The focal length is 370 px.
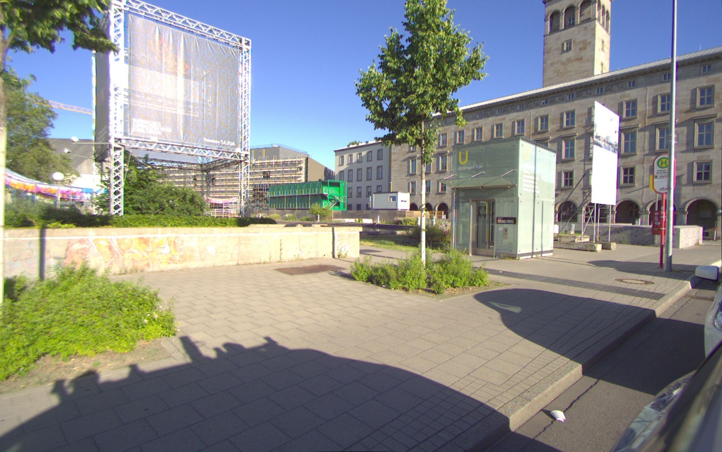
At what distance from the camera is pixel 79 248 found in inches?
287

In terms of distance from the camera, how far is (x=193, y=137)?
15.0 metres

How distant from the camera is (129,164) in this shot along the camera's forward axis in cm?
1528

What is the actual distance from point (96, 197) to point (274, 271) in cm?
1080

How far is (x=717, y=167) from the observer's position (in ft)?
137

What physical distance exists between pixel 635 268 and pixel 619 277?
2375 mm

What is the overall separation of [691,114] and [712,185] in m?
8.22

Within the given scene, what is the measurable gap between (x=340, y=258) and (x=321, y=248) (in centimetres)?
65

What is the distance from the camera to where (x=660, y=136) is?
149ft

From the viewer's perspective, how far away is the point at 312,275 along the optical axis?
8.29 m

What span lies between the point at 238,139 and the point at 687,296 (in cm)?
1667

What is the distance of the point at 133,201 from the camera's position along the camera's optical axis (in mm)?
14871

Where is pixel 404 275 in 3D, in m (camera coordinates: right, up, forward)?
(0.93, -1.01, 7.26)

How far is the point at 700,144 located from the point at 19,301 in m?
58.6

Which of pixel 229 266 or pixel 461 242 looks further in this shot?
pixel 461 242

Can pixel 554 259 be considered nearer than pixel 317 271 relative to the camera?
No

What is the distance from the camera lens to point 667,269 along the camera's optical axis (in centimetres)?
1058

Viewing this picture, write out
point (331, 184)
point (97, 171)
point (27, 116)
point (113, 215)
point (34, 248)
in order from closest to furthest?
point (34, 248), point (113, 215), point (97, 171), point (27, 116), point (331, 184)

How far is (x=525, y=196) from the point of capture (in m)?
13.5

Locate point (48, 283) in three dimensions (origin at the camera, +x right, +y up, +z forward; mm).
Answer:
(-3712, -713, 4508)

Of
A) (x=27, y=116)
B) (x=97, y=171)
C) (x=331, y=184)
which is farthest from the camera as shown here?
(x=331, y=184)

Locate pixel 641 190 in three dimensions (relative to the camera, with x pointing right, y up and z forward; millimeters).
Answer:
(35834, 3715, 46878)

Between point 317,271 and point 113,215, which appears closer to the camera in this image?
point 317,271
